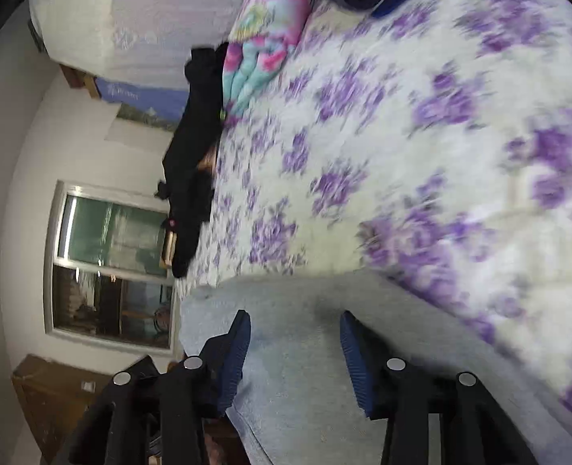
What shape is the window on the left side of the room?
Roughly rectangular, seen tilted
Estimate the distance that separates the spot seen at x=194, y=160 and the sheet seen at x=416, y=140. Measure in m. Just the number.
0.723
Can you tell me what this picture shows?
A tilted view of a bed with a white and purple floral sheet and a grey cloth at its edge, with black gripper fingers in the foreground and a window and wooden furniture in the background.
For this image, determine the depth of pixel x=458, y=119. Measure in m. Just the number.
0.099
What is the depth value of the spot seen at x=194, y=160 in m? Just the number.
0.726
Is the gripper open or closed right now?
The gripper is open, with a gap between its fingers.
